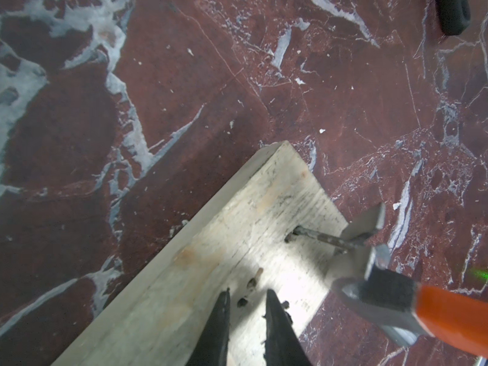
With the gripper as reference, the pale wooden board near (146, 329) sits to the left.
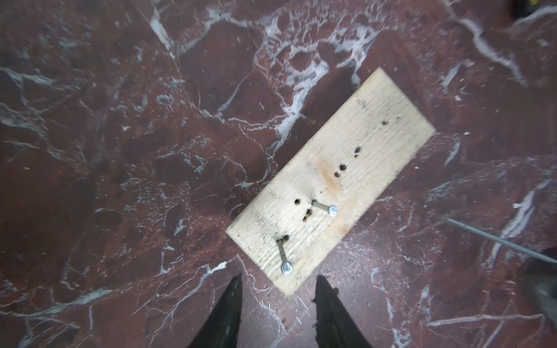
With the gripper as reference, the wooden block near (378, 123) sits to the right.
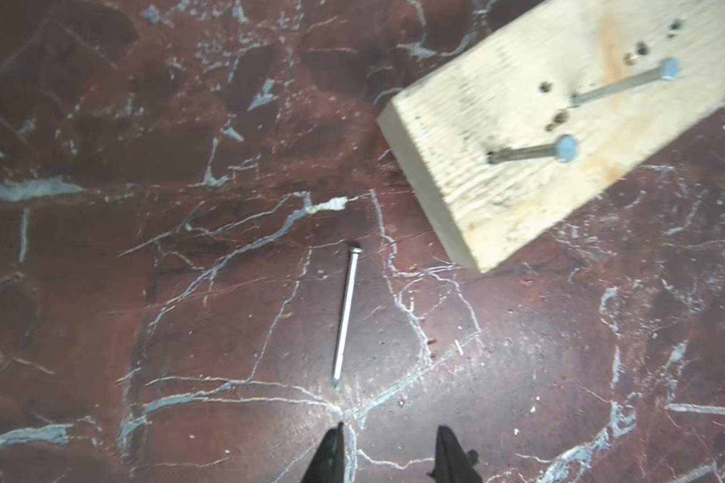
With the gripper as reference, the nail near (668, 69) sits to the right.
